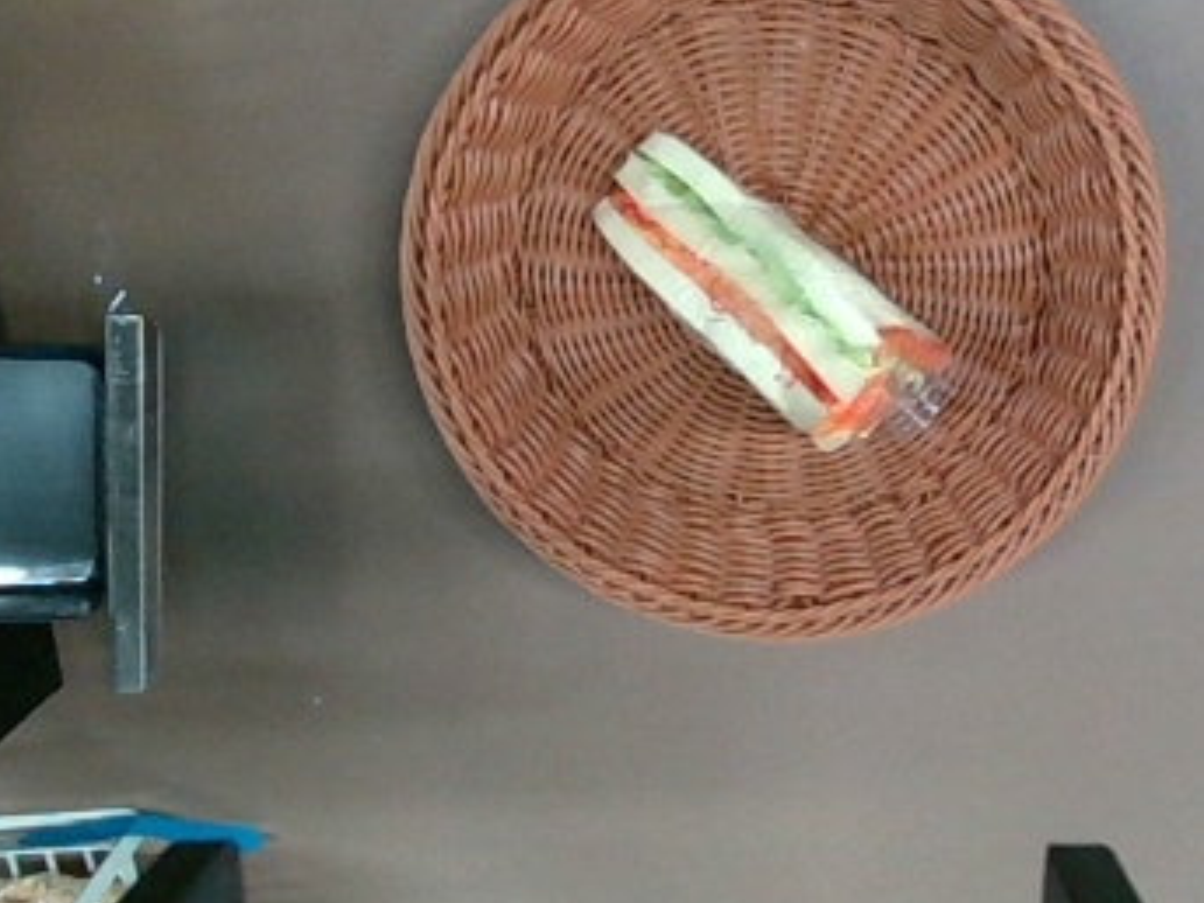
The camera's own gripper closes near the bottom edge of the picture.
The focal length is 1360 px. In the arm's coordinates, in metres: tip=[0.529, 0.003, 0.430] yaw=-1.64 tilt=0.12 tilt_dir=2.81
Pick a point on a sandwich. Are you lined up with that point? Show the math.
Sandwich: pixel (778, 292)
Where the gripper would land: (743, 316)
Error right in the image ≈ 0.012 m
Error up in the image ≈ 0.008 m
Image right, in the arm's axes = (cos(yaw), sin(yaw)) = (cos(-1.64), sin(-1.64)) = (-0.069, -0.998)
Image up, in the arm's axes = (-sin(yaw), cos(yaw)) = (0.998, -0.069)
Move = error right × image right + error up × image up = 0.012 × (-0.069, -0.998) + 0.008 × (0.998, -0.069) = (0.007, -0.013) m
Target = tip + move = (0.529, 0.003) + (0.007, -0.013) = (0.536, -0.010) m
Distance to move = √(0.007² + (-0.013)²) = 0.015 m
Lined up (within 0.02 m)? 0.015 < 0.02, so yes
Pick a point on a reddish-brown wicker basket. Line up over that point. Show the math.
Reddish-brown wicker basket: pixel (540, 453)
Where the gripper would land: (743, 316)
Error right in the image ≈ -0.088 m
Error up in the image ≈ -0.071 m
Image right, in the arm's axes = (cos(yaw), sin(yaw)) = (cos(-1.64), sin(-1.64)) = (-0.069, -0.998)
Image up, in the arm's axes = (-sin(yaw), cos(yaw)) = (0.998, -0.069)
Move = error right × image right + error up × image up = -0.088 × (-0.069, -0.998) + (-0.071) × (0.998, -0.069) = (-0.065, 0.093) m
Target = tip + move = (0.529, 0.003) + (-0.065, 0.093) = (0.464, 0.096) m
Distance to move = √((-0.065)² + 0.093²) = 0.113 m
Already lined up (within 0.02 m)? 0.113 ≥ 0.02, so no
